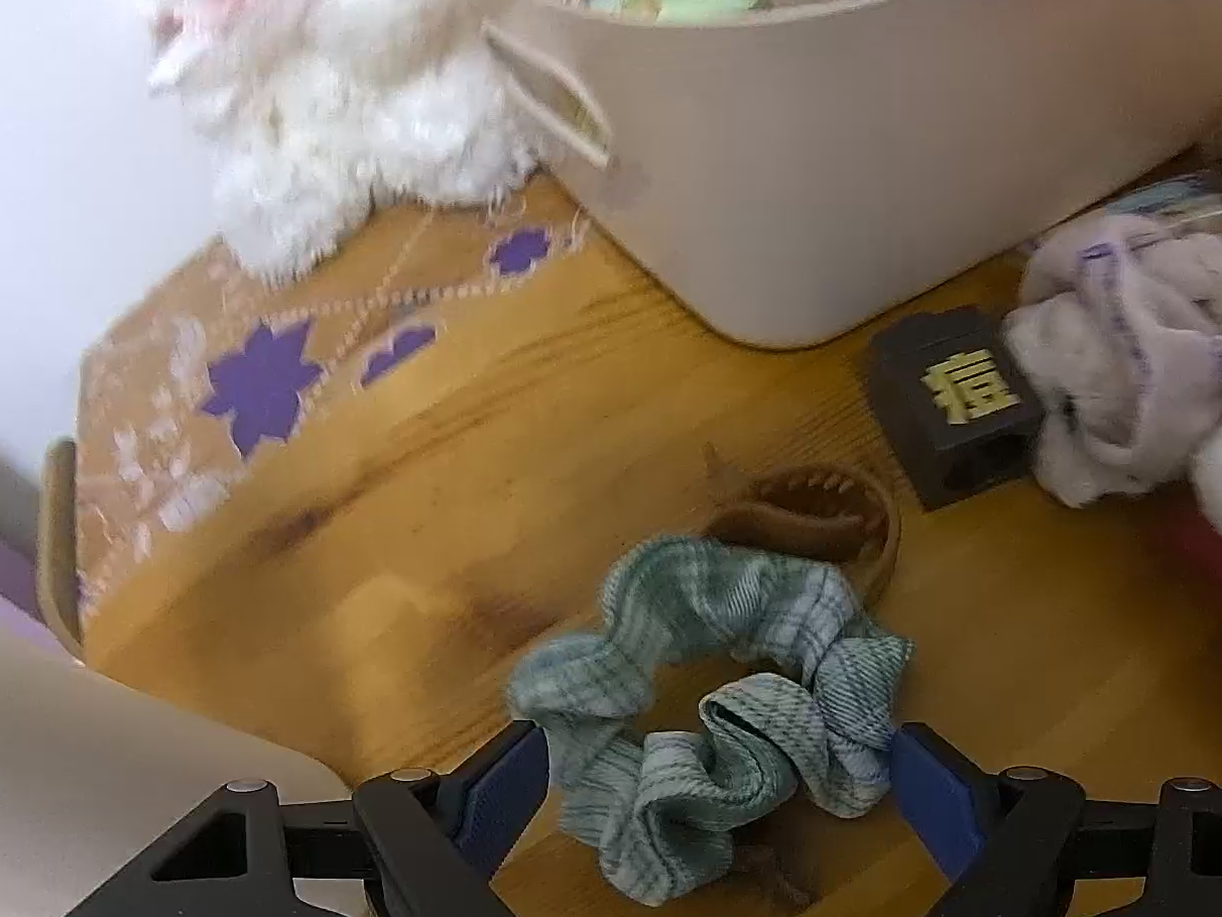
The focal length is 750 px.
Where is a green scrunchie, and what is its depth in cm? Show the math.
Location: (658, 809)
Edges: (650, 540), (769, 810)
Size in the image = sqrt((769 - 650)^2 + (810 - 540)^2) = 295 px
True size ≈ 6.0 cm
Distance from the camera = focal length * true size / size in the image = 750 * 6.0 / 295 = 15.3 cm
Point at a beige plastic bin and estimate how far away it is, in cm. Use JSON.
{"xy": [810, 162], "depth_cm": 14.9}
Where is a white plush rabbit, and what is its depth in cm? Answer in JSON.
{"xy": [317, 39], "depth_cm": 19.9}
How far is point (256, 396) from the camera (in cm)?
26.0
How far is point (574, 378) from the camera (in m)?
0.235
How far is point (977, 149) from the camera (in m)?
0.167
